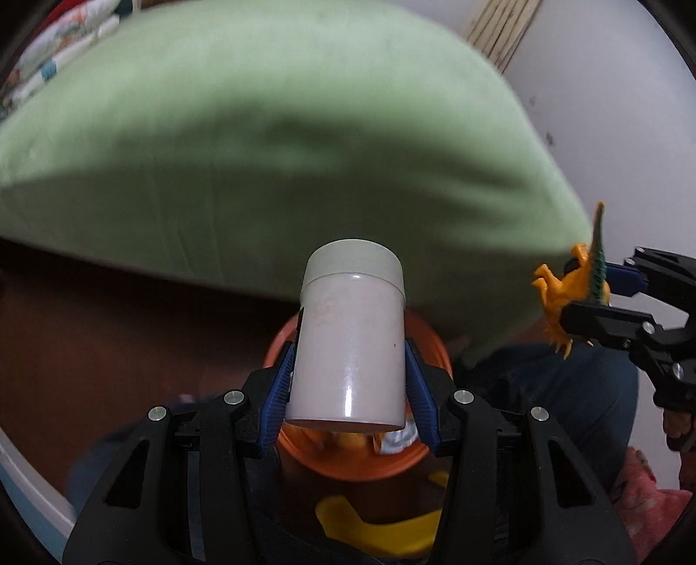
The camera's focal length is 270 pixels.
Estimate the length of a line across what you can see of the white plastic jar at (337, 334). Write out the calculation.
True size ≈ 4.3 cm
Endpoints: (299, 331), (405, 340)
Size in pixels = √((405 − 299)² + (340 − 331)²) = 106 px
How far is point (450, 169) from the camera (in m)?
0.174
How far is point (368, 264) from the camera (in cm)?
11.4
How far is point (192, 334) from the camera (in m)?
0.537
